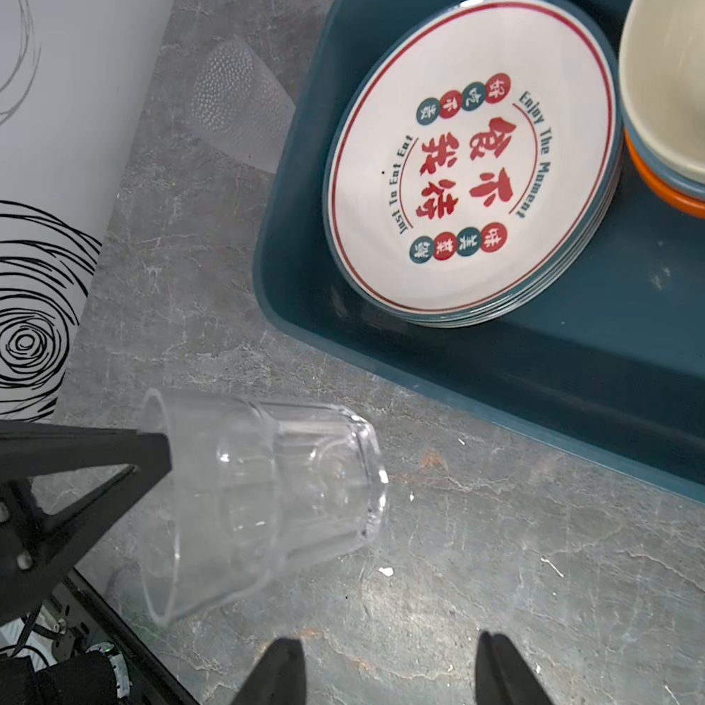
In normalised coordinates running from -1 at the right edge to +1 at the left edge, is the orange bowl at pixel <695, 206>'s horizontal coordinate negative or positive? negative
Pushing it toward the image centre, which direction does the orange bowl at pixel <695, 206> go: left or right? left
